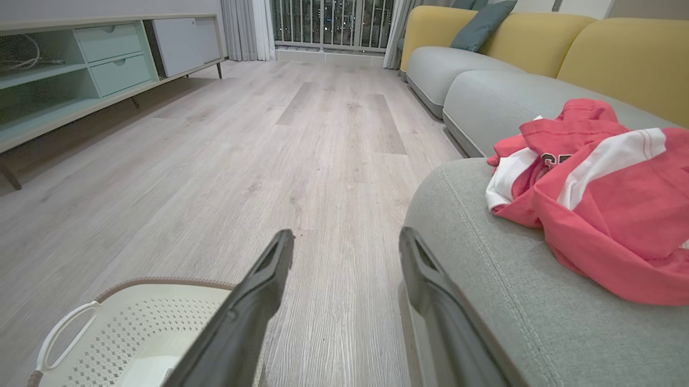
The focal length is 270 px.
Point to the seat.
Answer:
[484,258]

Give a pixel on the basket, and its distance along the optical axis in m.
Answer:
[139, 322], 0.499 m

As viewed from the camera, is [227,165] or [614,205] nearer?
[614,205]

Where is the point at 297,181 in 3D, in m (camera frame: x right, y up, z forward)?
(-0.183, 0.049, 1.088)

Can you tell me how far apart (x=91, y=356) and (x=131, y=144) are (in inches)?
47.10

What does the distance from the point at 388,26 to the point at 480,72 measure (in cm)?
287.3

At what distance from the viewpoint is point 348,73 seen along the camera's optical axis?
10.319 feet

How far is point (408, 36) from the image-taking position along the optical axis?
275.8 centimetres

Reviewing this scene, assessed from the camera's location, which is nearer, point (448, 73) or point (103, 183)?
point (103, 183)

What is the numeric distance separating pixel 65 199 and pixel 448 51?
2.453 m

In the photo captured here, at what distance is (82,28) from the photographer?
1.092 metres

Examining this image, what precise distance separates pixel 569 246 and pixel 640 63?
1.437 meters

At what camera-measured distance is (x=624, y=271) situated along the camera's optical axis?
0.222 m

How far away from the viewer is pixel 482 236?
0.340m

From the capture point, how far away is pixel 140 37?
1.436 meters

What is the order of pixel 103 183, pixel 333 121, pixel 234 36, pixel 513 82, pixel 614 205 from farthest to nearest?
pixel 234 36 > pixel 333 121 > pixel 513 82 > pixel 103 183 > pixel 614 205

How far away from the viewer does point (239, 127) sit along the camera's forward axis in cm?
155.4

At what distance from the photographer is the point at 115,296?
18.06 inches

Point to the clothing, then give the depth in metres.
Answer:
(603, 199), 0.257 metres

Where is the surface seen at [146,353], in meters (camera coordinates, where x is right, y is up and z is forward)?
(-0.380, -0.309, 0.508)
